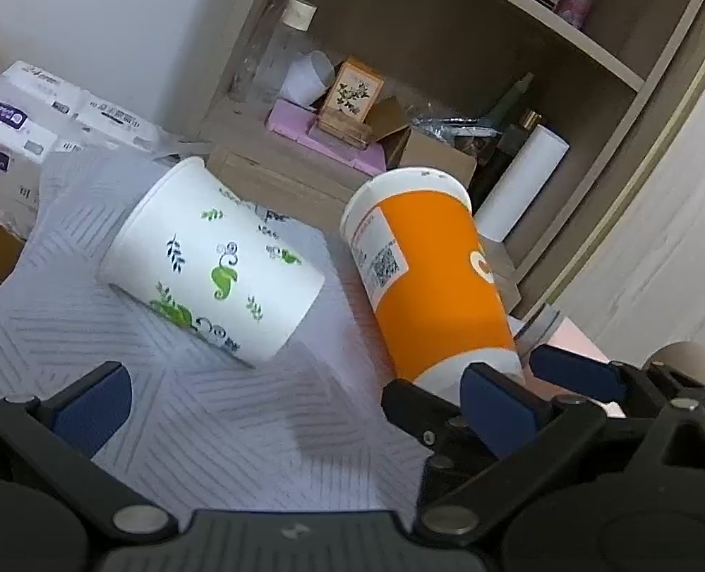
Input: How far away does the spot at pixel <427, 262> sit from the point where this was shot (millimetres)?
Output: Approximately 268 millimetres.
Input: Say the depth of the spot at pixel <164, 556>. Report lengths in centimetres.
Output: About 5.2 centimetres from the camera.
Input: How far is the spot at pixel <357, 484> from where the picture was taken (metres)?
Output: It's roughly 0.219 metres from the lens.
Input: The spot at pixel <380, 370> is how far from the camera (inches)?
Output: Roughly 11.1 inches.
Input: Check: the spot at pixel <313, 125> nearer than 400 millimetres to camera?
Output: nope
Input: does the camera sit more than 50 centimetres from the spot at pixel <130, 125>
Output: yep
